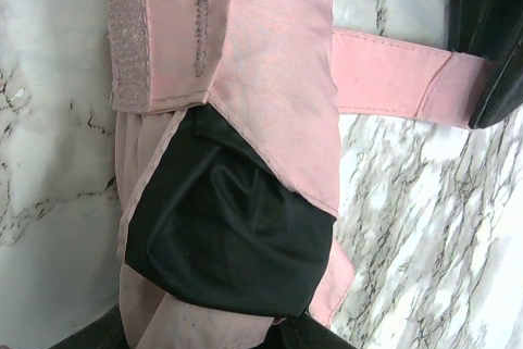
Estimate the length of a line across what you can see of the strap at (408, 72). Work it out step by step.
Actual size ~ 3.0 cm
Edge pixels: (402, 117), (412, 43)
Size in pixels = sqrt((412 - 402)**2 + (117 - 43)**2) = 75 px
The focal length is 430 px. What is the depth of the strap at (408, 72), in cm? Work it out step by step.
Distance from the camera = focal length * actual size / size in pixels = 430 * 3.0 / 75 = 17.2 cm
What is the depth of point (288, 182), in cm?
9.4
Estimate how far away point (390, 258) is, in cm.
21.3
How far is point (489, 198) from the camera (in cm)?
23.6
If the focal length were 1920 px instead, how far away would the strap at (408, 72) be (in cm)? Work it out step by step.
Distance from the camera = focal length * actual size / size in pixels = 1920 * 3.0 / 75 = 76.8 cm
